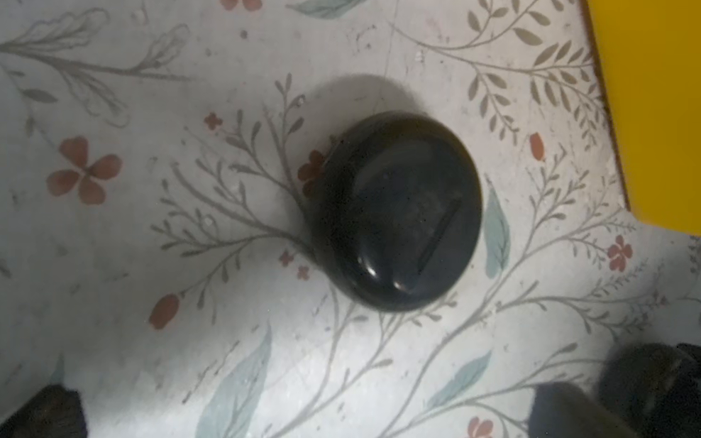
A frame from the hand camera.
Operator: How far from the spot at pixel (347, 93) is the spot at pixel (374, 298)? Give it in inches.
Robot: 2.0 in
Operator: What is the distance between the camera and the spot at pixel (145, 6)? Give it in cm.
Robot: 9.7 cm
